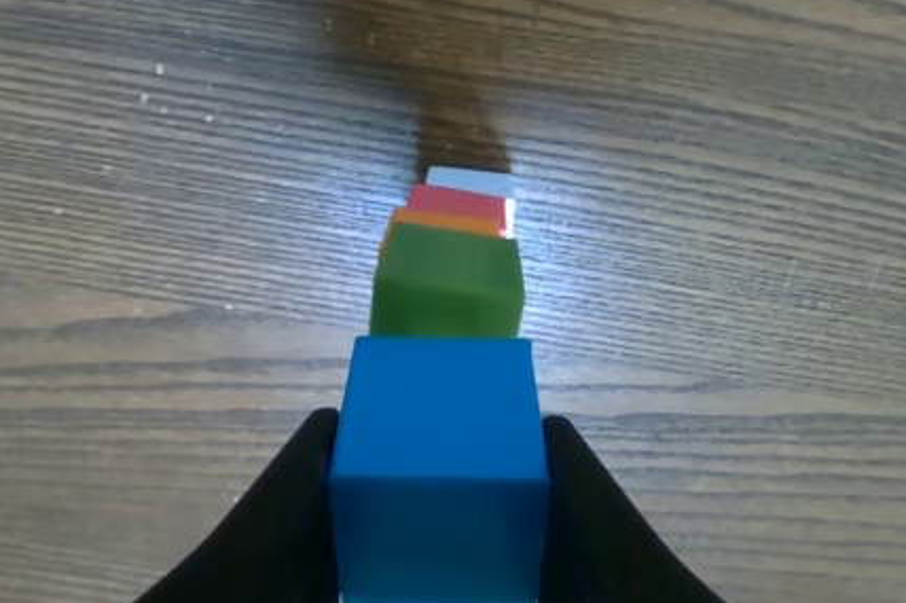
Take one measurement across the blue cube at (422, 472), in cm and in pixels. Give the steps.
True span ≈ 2.4 cm
Edges: (331, 471), (547, 475)
Span in the image = √((547 - 331)² + (475 - 471)²) = 216 px
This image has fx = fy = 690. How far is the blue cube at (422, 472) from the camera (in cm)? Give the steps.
Distance = focal length × true span / span in the image = 690 × 2.4 / 216 = 7.7 cm
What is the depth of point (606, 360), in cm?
23.7
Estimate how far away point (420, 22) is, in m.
0.20
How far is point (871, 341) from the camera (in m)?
0.23
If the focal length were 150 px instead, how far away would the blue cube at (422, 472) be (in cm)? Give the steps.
Distance = focal length × true span / span in the image = 150 × 2.4 / 216 = 1.7 cm
